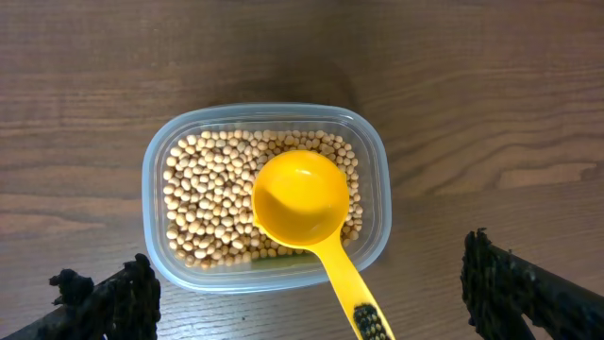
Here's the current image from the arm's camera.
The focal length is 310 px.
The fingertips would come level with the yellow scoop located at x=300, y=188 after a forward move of 11.5 cm.
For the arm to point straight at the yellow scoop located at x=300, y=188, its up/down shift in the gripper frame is 2.9 cm down.
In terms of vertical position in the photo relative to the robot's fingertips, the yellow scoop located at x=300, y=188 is further up.
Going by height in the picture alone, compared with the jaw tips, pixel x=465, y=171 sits higher.
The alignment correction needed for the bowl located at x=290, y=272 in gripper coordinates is 0.6 cm left and 7.7 cm down.
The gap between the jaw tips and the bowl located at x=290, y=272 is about 11.5 cm.
